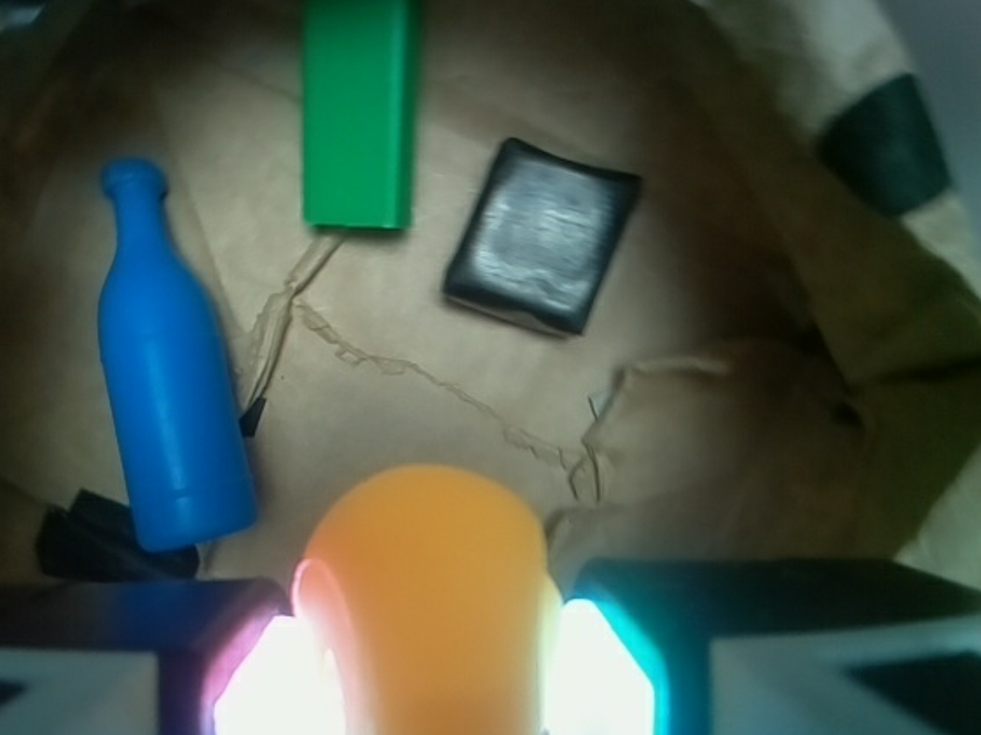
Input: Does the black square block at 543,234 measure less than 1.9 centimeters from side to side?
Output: no
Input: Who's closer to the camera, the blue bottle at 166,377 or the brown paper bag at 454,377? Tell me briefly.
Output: The blue bottle is in front.
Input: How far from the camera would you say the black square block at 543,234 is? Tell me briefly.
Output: Looks like 15.4 centimeters.
